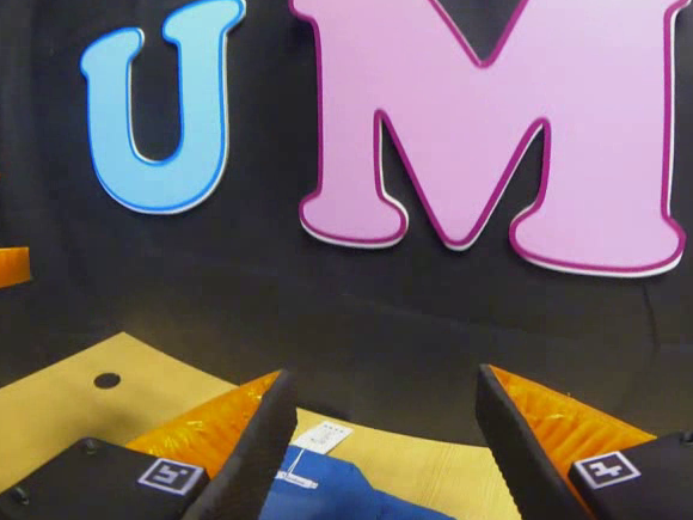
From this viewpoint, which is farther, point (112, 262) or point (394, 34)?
point (112, 262)

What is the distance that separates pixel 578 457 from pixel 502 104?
11.93 inches

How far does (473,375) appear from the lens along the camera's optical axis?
433mm

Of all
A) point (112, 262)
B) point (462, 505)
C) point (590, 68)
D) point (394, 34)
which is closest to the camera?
point (590, 68)

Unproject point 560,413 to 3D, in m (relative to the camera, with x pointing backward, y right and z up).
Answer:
(-0.098, 0.065, -0.057)

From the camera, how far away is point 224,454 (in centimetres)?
9.0

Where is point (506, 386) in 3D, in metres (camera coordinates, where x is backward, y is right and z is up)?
(-0.121, 0.055, -0.053)

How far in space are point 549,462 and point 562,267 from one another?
0.296 meters

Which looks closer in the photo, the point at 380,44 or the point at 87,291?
the point at 380,44

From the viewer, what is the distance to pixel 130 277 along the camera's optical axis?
615mm

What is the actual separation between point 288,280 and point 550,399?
1.293 ft

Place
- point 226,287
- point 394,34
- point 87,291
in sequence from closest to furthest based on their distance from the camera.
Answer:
1. point 394,34
2. point 226,287
3. point 87,291

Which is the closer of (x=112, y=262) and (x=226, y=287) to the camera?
(x=226, y=287)

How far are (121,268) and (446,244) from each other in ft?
1.866

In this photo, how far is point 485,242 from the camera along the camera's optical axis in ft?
1.142

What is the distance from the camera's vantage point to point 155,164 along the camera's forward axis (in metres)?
0.460

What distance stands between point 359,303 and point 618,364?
1.061 ft

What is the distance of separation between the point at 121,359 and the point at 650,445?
82.9 cm

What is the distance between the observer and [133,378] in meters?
0.611

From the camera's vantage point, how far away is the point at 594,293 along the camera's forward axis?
12.78 inches

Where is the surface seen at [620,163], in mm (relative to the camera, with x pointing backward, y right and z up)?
(-258, 236, 89)

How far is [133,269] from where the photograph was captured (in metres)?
0.599

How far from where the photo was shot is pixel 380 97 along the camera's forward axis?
12.64 inches
